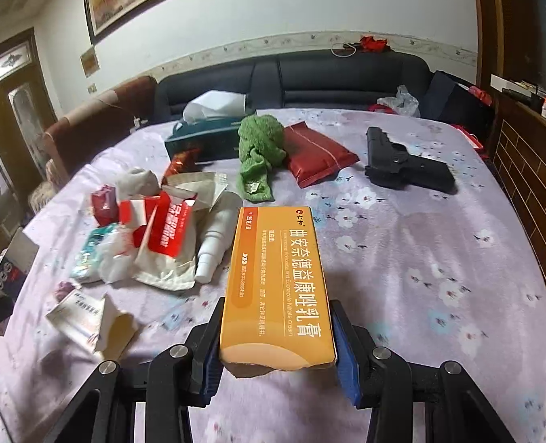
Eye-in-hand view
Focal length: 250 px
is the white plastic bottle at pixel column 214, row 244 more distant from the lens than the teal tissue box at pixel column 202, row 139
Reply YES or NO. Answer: NO.
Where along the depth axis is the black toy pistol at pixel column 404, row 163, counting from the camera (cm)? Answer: 26.7
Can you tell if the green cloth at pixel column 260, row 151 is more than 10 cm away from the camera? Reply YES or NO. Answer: YES.
